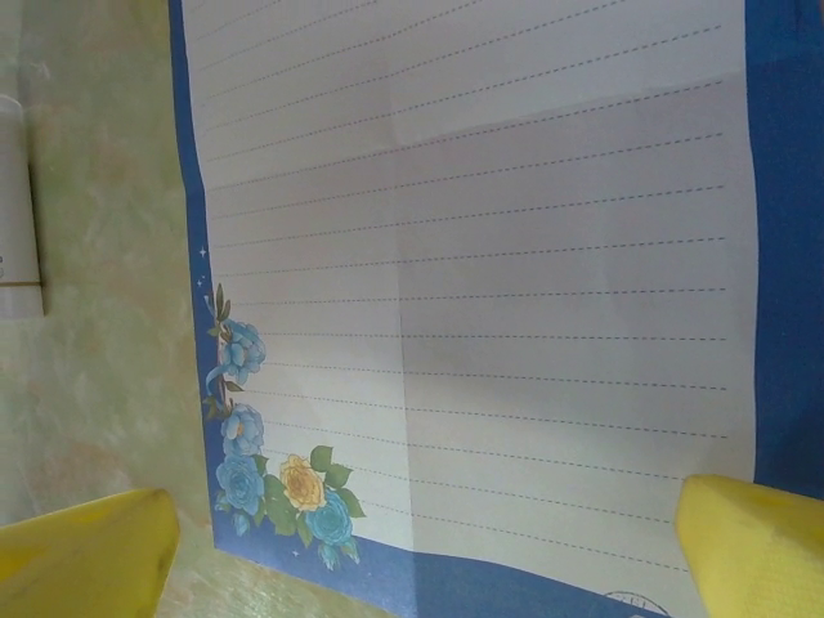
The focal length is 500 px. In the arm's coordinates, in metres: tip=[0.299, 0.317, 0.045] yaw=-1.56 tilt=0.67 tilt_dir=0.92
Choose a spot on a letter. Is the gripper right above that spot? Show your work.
Letter: at (477, 259)
Where the gripper would land: (493, 457)
Error right in the image ≈ -0.003 m
Error up in the image ≈ 0.046 m
Image right, in the arm's axes = (cos(yaw), sin(yaw)) = (cos(-1.56), sin(-1.56)) = (0.011, -1.000)
Image up, in the arm's axes = (-sin(yaw), cos(yaw)) = (1.000, 0.011)
Move = error right × image right + error up × image up = -0.003 × (0.011, -1.000) + 0.046 × (1.000, 0.011) = (0.046, 0.004) m
New position = tip + move = (0.299, 0.317) + (0.046, 0.004) = (0.345, 0.321) m
Length of the move = √(0.046² + 0.004²) = 0.046 m
Lined up (within 0.02 m)? 0.046 ≥ 0.02, so no
